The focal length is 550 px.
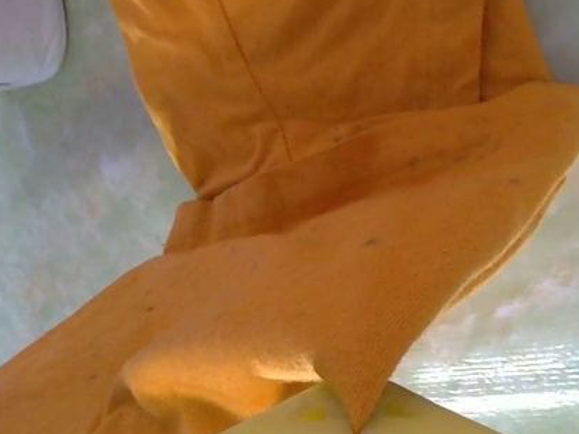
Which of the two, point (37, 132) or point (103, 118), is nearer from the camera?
point (103, 118)

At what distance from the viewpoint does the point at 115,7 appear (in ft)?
1.05

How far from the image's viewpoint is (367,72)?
24.3 cm

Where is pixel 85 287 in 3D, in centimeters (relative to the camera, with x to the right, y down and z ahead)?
(-15.9, 5.5, 44.8)

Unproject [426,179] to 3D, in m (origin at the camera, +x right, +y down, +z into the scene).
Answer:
(0.055, -0.015, 0.215)

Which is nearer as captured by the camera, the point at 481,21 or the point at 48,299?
the point at 481,21

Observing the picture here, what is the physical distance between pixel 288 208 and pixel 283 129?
0.04 metres

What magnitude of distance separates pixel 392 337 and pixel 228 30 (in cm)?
22.7

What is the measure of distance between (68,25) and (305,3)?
0.649 ft

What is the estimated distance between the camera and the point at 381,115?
24.1 centimetres

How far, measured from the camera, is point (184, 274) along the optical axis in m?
0.23

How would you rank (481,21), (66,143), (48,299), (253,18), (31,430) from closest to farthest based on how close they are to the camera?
1. (31,430)
2. (481,21)
3. (253,18)
4. (66,143)
5. (48,299)

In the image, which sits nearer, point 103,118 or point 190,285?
point 190,285

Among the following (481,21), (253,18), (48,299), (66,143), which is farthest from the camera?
(48,299)

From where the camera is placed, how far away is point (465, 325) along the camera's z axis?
0.26 meters

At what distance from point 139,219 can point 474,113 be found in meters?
0.25

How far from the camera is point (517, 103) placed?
0.661ft

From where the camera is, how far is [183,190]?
0.35 metres

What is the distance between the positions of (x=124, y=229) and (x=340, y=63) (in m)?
0.22

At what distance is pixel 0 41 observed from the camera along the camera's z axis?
342 millimetres

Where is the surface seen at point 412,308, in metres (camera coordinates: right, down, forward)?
(0.022, 0.016, 0.098)

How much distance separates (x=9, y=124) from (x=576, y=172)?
1.361 ft

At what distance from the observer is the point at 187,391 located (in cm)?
14.7
